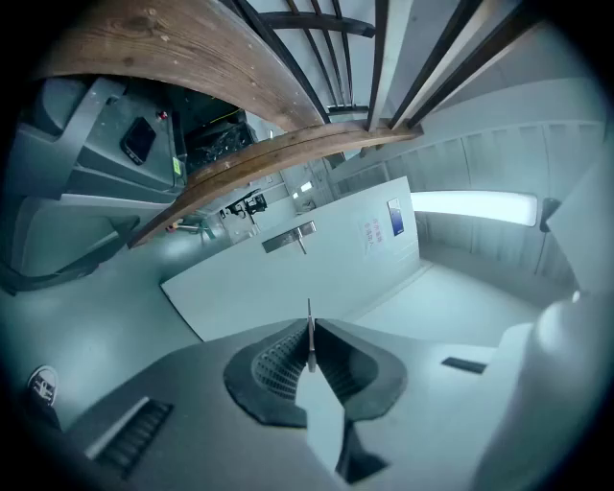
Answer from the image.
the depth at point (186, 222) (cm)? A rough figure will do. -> approx. 124cm
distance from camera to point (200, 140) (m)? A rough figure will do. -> approx. 0.81m
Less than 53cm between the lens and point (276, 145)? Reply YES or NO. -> NO
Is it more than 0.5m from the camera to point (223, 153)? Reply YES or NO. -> YES
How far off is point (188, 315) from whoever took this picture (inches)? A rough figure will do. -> approx. 32in
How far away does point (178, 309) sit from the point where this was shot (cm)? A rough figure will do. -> approx. 79cm
